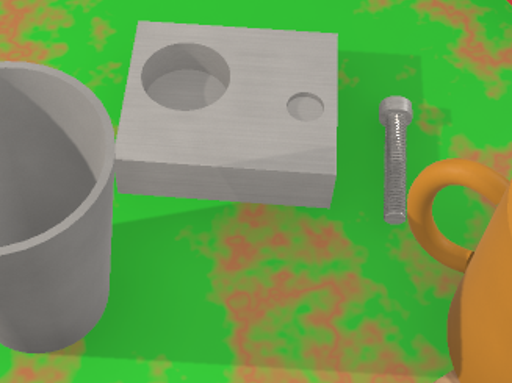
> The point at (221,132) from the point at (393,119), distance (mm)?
85 millimetres
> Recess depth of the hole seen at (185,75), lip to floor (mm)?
19 millimetres
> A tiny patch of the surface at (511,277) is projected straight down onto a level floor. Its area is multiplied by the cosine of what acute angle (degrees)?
90°
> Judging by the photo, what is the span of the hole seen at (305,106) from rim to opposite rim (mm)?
17 millimetres
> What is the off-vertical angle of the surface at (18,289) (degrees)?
7°
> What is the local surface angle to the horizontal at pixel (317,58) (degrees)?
0°
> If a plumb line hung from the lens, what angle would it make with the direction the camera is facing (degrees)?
33°
